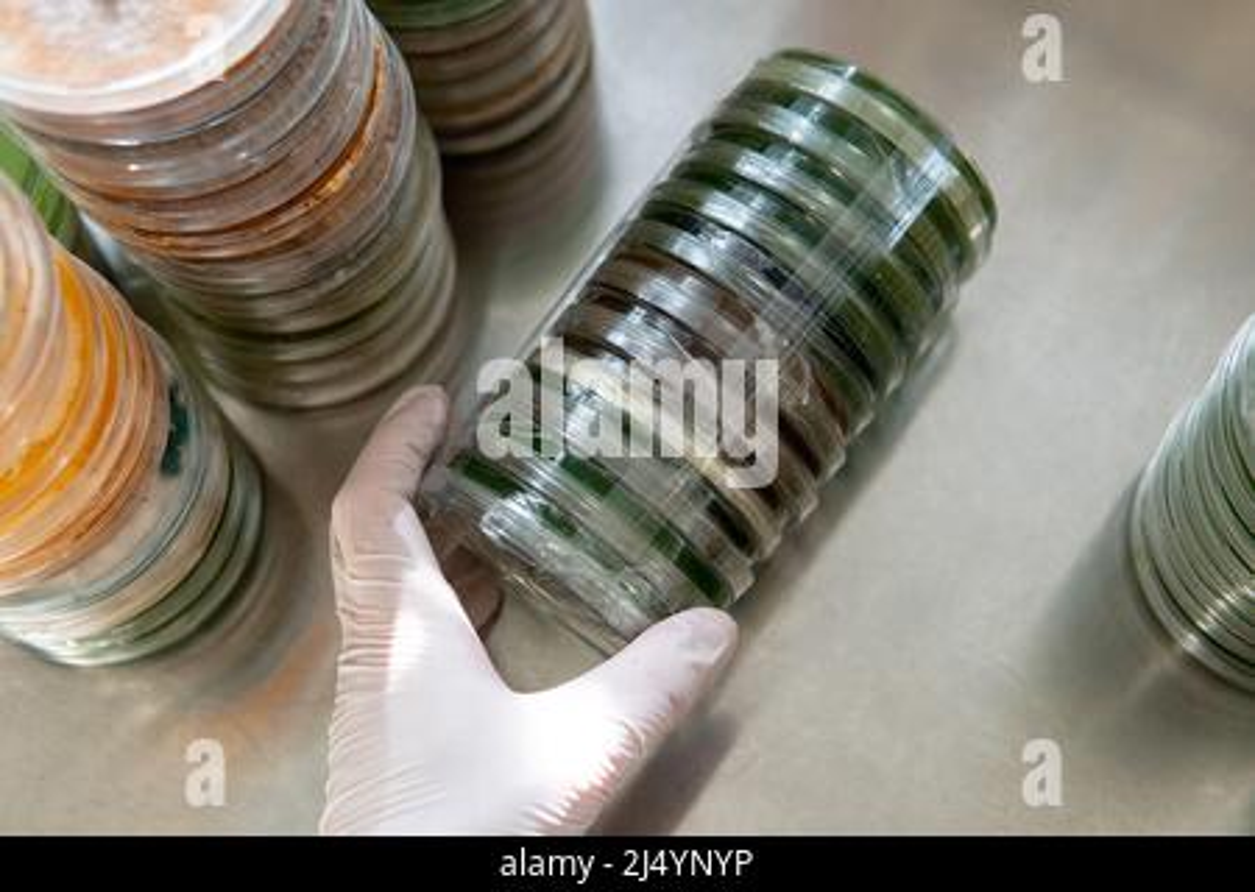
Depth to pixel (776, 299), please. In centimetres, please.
53.9

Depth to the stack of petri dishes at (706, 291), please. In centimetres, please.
53.8

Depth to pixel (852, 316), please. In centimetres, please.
54.5

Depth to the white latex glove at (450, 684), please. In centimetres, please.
53.8

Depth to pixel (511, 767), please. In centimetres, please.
53.1

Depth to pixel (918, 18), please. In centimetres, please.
67.3

